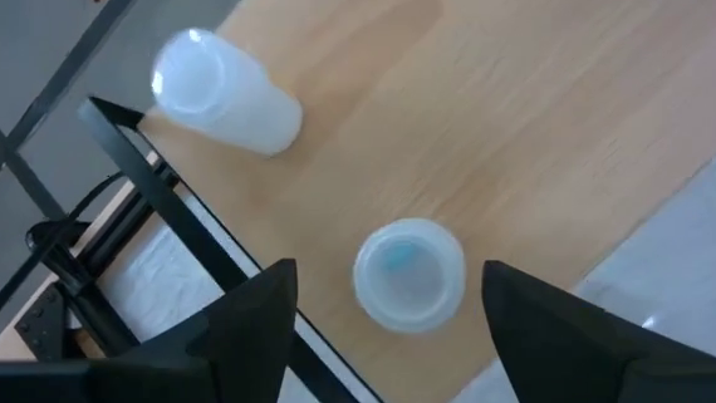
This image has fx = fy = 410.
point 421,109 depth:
17.5 cm.
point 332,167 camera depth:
18.3 cm.
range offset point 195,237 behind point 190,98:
3.0 cm.
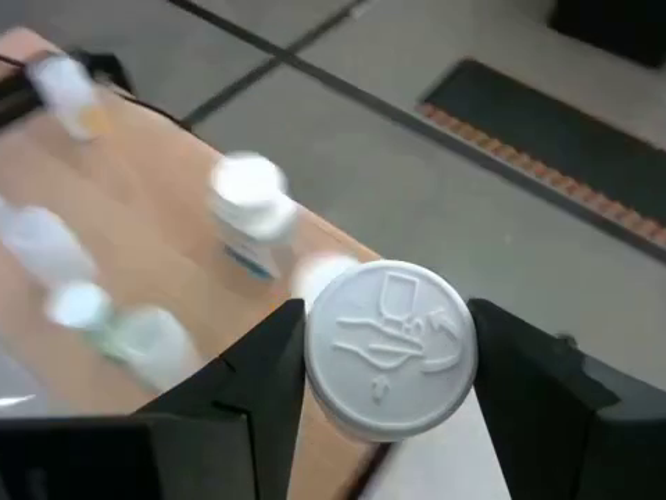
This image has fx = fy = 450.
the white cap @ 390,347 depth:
9.8 cm.
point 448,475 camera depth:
31.0 cm.
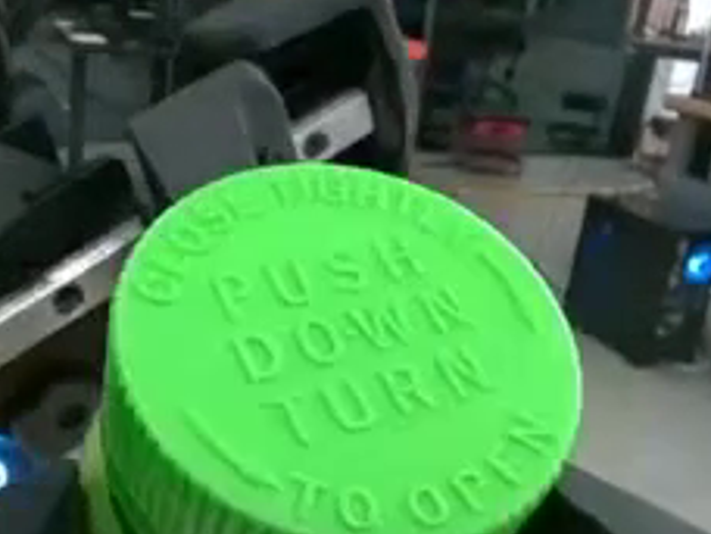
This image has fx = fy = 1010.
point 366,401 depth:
8.7 cm.
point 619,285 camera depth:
365.7 cm.
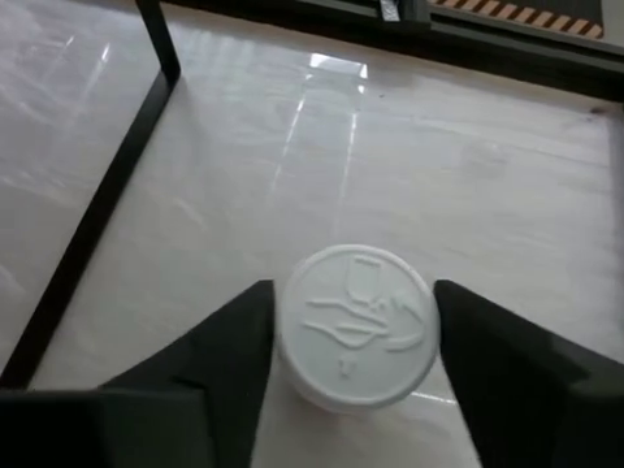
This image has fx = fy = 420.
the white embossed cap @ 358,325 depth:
9.4 cm.
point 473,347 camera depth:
8.4 cm.
